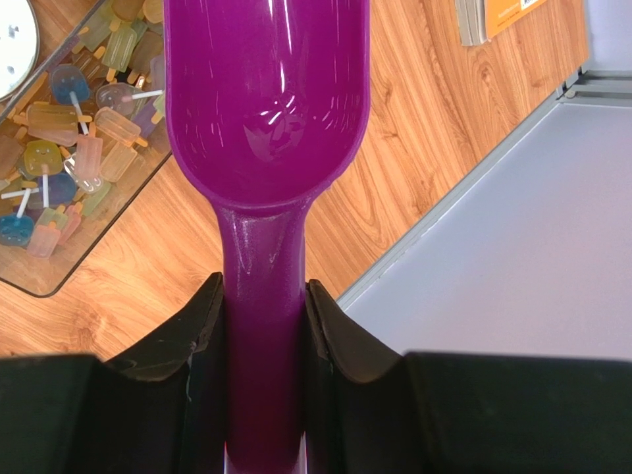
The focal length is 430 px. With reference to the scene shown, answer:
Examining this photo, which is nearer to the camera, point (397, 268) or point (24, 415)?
point (24, 415)

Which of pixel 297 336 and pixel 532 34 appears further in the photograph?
pixel 532 34

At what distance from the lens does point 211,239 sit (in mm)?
342

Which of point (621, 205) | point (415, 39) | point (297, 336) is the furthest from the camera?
point (621, 205)

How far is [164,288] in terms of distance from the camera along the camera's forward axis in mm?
334

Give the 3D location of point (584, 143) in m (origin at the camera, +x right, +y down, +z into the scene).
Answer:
(0.311, -0.109, 0.528)

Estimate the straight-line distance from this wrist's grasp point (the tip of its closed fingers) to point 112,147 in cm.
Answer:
18.8

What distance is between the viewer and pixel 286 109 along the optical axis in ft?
0.388

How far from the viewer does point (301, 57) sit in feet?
0.382

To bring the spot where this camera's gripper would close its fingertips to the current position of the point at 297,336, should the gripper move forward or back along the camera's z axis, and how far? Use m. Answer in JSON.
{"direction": "back", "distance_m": 0.033}

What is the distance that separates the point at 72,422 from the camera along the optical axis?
0.033 meters

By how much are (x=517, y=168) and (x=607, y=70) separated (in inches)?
6.56

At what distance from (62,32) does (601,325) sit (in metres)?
0.461

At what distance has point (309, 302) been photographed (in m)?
0.114

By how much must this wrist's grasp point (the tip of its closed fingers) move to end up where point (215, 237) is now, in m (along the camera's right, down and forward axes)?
(-0.066, -0.016, 0.195)

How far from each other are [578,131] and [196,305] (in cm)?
57.5

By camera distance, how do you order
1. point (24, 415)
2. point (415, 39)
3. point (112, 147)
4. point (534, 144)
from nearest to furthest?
point (24, 415) < point (112, 147) < point (415, 39) < point (534, 144)

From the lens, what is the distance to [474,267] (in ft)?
1.561

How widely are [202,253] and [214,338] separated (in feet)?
0.855

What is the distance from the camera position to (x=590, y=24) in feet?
1.693

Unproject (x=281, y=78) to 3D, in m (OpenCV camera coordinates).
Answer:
(-0.010, -0.044, 0.117)

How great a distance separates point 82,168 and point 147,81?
2.82 inches

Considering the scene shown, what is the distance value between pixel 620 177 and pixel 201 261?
0.438m

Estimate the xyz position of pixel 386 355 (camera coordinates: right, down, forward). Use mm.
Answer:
(13, 22, 81)

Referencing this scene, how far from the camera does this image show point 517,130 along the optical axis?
542 mm

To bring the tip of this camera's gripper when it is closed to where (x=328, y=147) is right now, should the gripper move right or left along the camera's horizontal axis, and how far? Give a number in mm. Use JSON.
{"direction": "right", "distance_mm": 21}

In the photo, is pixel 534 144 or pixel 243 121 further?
pixel 534 144
